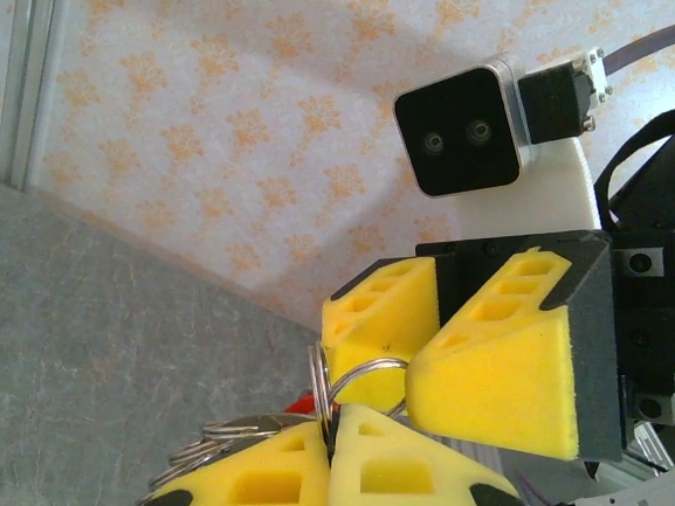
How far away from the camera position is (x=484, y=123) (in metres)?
0.159

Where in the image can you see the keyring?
(325,385)

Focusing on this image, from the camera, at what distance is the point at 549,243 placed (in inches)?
5.69

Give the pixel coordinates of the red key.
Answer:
(305,403)

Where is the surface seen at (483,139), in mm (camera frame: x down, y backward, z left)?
(-39, -161, -51)

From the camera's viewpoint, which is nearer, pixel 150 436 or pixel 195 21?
pixel 150 436

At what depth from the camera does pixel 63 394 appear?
444mm

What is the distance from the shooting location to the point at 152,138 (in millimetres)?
614

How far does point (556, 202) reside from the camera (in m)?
0.167

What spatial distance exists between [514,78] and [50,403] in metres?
0.480

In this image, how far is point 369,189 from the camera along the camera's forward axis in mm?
625

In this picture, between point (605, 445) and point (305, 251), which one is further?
point (305, 251)

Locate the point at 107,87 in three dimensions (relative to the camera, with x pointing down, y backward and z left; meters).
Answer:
(-0.213, -0.583, 0.296)

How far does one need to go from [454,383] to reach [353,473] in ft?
0.147

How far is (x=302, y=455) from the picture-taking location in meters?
0.073

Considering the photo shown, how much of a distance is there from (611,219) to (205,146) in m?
0.521

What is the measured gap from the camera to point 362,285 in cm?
16.1

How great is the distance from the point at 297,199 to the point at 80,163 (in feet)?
1.029

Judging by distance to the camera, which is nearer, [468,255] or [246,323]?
[468,255]
